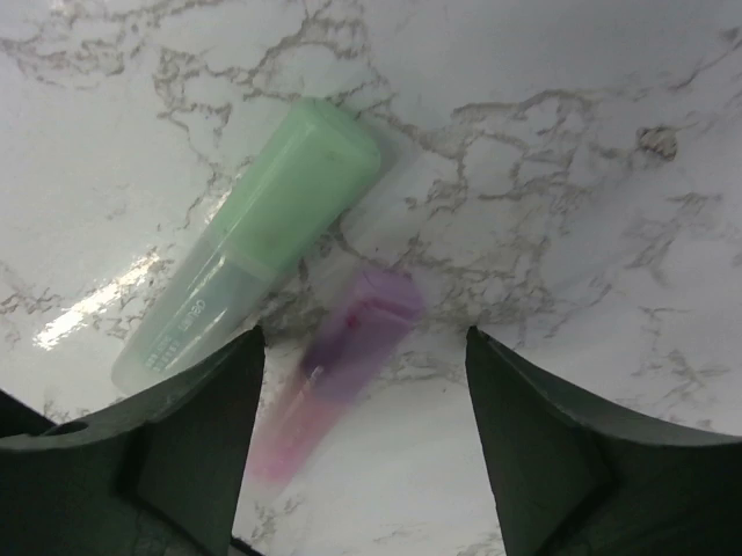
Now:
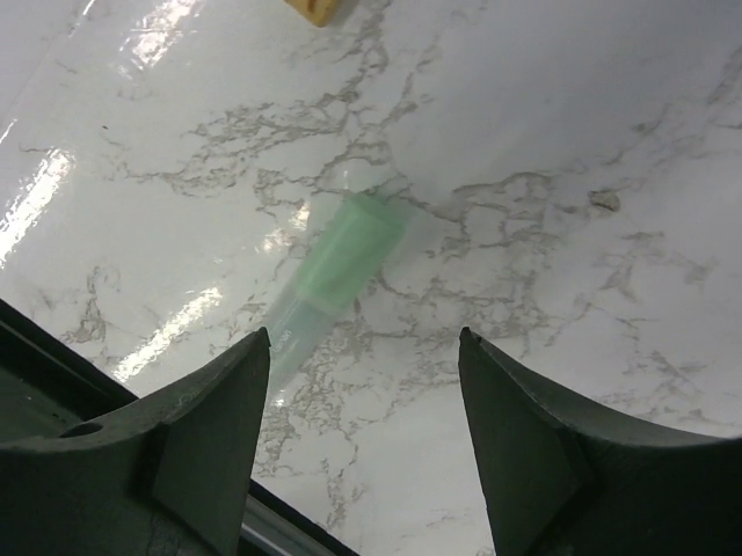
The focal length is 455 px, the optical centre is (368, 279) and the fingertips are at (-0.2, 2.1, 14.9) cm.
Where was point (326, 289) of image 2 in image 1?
[261, 245]
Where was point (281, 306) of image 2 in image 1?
[194, 266]
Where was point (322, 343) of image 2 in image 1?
[253, 320]
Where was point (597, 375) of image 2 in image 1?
[602, 376]
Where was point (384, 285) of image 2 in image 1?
[342, 244]
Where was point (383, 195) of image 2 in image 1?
[351, 108]
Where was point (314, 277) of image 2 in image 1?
[242, 224]
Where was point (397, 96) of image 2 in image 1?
out of view
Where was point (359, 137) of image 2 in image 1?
[322, 8]
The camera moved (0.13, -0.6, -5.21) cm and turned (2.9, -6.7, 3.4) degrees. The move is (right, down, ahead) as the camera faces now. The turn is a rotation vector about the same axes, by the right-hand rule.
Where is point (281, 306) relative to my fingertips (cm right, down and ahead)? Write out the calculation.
Match in image 1: (194, 266)
Lens distortion: small
With the camera's turn undone = (194, 266) rotated by (-2.9, 6.7, -3.4) degrees = (253, 298)
Shift in x = 253 - 281 = -28 px
Pixels from centre = 253 - 368 = -115 px
Depth = (focal length · move right - pixels from centre · move ahead) / shift = (455 · 0.13 - (-115) · (-5.21)) / (-28) = (59.15 - 599.15) / (-28) = -540 / (-28) = 19.3 cm
Right of the camera = (x - centre x) · depth / focal length = (281 - 368) · 19.3 / 455 = -3.7 cm
Down from the camera = (y - centre y) · depth / focal length = (306 - 279) · 19.3 / 455 = 1.1 cm
Offset = (right, down, depth) - fingertips = (-3.7, 1.1, 19.3) - (-0.2, 2.1, 14.9) = (-3.5, -1.0, 4.4) cm
Between the fingers? no
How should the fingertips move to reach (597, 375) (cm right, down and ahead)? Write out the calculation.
Match in image 1: (602, 376)
Lens distortion: small
With the camera's turn undone = (602, 376) rotated by (-2.9, 6.7, -3.4) degrees = (684, 391)
Shift in x = 684 - 597 = 87 px
Pixels from centre = 684 - 368 = 316 px
Depth = (focal length · move right - pixels from centre · move ahead) / shift = (455 · 0.13 - 316 · (-5.21)) / 87 = (59.15 - (-1646.36)) / 87 = 1705.51 / 87 = 19.6 cm
Right of the camera = (x - centre x) · depth / focal length = (597 - 368) · 19.6 / 455 = 9.9 cm
Down from the camera = (y - centre y) · depth / focal length = (375 - 279) · 19.6 / 455 = 4.1 cm
Offset = (right, down, depth) - fingertips = (9.9, 4.1, 19.6) - (-0.2, 2.1, 14.9) = (10.1, 2.0, 4.7) cm
Between the fingers? no
